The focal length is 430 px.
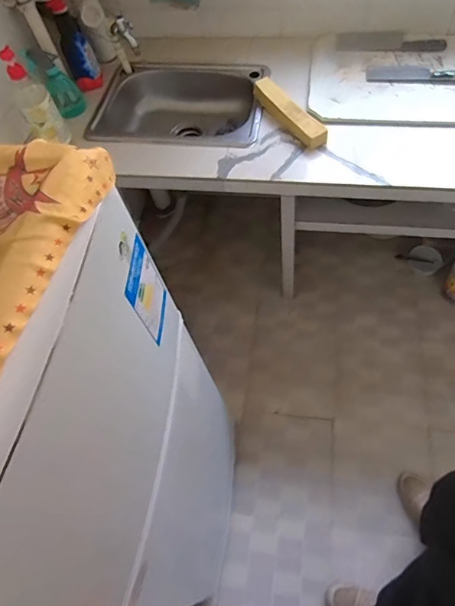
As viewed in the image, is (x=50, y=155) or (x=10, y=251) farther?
(x=50, y=155)

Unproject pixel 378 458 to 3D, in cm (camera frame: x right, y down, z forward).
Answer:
(47.1, 47.4, 137.3)

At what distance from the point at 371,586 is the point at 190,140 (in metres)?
1.258

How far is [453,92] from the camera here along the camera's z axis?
103.9cm

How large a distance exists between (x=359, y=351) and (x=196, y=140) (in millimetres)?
863

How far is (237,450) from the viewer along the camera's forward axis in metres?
1.430

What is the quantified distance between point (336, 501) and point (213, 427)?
1.397 feet

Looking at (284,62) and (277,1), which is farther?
(284,62)

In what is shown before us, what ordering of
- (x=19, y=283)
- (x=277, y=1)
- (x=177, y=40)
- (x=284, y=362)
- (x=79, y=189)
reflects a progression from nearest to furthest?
(x=19, y=283) < (x=79, y=189) < (x=277, y=1) < (x=177, y=40) < (x=284, y=362)

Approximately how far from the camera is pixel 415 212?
1183mm

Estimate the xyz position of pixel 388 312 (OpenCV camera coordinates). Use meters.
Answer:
(0.582, 0.033, 1.538)

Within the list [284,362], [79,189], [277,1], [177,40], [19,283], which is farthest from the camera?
[284,362]

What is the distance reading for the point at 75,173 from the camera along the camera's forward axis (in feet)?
1.461

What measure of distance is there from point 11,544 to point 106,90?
3.727 ft

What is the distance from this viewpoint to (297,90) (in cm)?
137.9

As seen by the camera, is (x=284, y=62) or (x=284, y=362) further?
(x=284, y=362)

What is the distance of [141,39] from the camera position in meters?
1.310

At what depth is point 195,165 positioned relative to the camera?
102.8 cm

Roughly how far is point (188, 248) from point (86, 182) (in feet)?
4.876

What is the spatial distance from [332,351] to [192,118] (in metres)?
0.917

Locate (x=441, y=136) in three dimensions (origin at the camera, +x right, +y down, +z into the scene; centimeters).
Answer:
(54.6, -42.4, 102.9)

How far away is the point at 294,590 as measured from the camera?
124.3cm

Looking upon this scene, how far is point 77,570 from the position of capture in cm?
58.8
